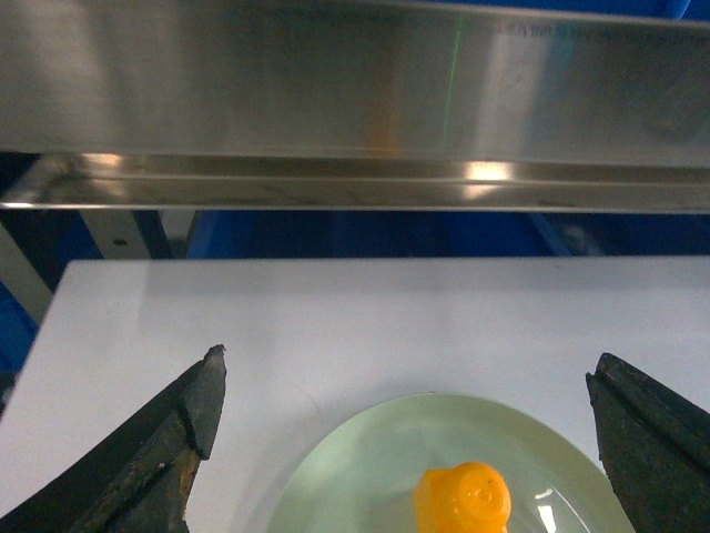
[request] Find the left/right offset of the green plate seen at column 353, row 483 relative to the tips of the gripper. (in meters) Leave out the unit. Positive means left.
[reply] +0.013
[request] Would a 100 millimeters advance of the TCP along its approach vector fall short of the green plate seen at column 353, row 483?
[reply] nope
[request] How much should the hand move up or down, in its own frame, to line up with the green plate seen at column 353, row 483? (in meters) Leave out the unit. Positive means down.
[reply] +0.123
